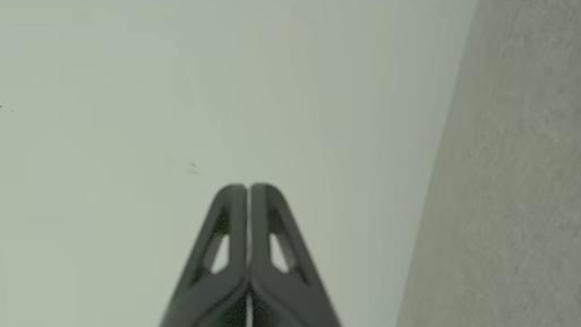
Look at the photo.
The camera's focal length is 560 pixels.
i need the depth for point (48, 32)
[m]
Approximately 0.599m.
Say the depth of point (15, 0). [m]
Approximately 0.579m.
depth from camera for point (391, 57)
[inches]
Approximately 25.0in.
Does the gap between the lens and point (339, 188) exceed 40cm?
Yes.
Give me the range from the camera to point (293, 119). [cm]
Approximately 67.5cm.
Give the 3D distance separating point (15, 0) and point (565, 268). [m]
Approximately 0.578m.
